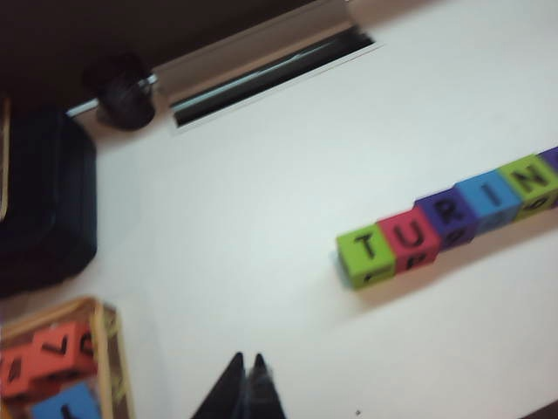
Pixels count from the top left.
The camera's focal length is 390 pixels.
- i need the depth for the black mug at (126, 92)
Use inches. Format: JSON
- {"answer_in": 25.2}
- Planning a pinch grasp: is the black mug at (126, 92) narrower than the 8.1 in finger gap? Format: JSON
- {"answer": true}
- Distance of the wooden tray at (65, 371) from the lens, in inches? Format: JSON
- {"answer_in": 16.6}
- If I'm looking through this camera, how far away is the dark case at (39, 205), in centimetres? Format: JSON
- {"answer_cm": 49.8}
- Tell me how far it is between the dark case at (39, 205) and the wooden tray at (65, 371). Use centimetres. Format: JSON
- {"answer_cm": 20.6}
